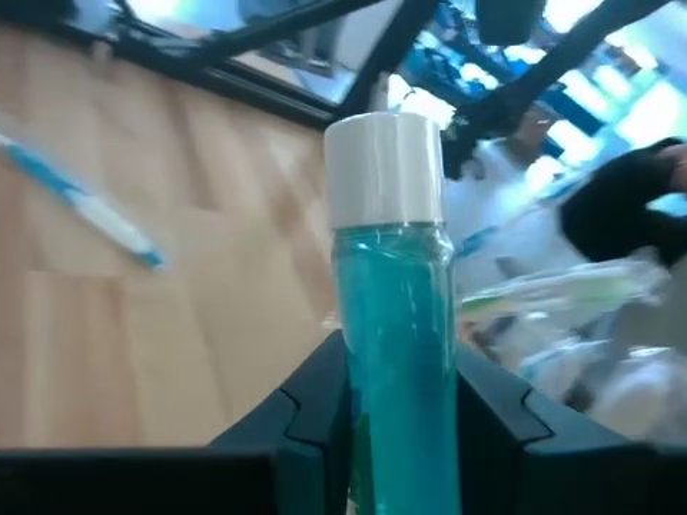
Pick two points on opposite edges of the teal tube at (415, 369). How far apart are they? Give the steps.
Actual span ~ 1.9 cm
Edges: (350, 371), (455, 368)
Apparent span = sqrt((455 - 350)**2 + (371 - 368)**2) = 105 px
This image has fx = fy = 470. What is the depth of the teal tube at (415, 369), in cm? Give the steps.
Distance = focal length * actual span / apparent span = 470 * 1.9 / 105 = 8.5 cm
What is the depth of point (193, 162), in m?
0.398
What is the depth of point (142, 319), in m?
0.258
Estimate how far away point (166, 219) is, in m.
0.328
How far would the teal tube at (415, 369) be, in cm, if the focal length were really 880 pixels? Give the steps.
Distance = focal length * actual span / apparent span = 880 * 1.9 / 105 = 15.9 cm
